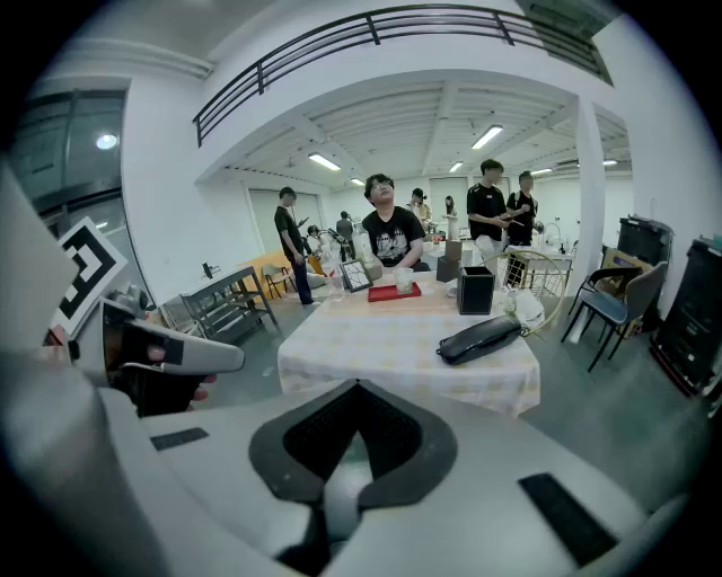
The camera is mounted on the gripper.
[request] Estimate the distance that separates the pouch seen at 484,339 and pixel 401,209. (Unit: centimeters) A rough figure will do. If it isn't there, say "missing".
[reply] 112
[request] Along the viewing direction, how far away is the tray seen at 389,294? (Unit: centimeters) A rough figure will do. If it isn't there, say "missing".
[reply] 63
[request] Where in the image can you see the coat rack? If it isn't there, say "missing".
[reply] missing
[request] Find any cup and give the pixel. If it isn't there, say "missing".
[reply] 403,277
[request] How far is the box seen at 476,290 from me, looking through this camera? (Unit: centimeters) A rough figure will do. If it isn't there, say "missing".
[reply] 39
